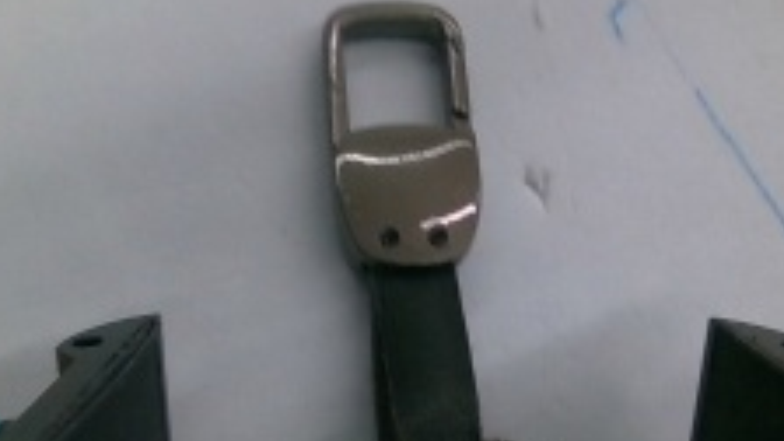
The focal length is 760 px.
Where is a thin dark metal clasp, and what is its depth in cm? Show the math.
Position in the image: (404, 162)
Opposite edges: (335, 141), (467, 127)
Apparent size = sqrt((467 - 335)^2 + (141 - 127)^2) = 133 px
Actual size: about 2.0 cm
Depth = focal length * actual size / apparent size = 760 * 2.0 / 133 = 11.4 cm
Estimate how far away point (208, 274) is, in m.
0.109
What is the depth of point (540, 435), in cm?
10.9
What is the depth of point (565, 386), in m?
0.111
